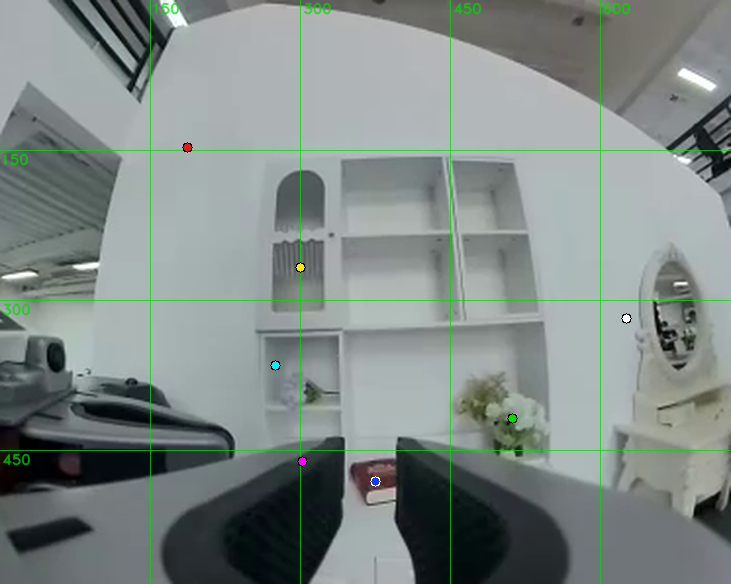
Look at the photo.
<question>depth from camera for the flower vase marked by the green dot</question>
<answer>approx. 0.703 m</answer>
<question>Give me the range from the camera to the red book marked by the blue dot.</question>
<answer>approx. 0.793 m</answer>
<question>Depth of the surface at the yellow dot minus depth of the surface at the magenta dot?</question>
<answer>approx. 0.922 m</answer>
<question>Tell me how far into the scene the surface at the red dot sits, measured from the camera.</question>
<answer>approx. 1.452 m</answer>
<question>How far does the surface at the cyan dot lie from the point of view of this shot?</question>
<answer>approx. 1.059 m</answer>
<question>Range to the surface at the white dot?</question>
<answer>approx. 1.164 m</answer>
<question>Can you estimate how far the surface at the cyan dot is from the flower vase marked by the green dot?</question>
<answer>approx. 0.812 m</answer>
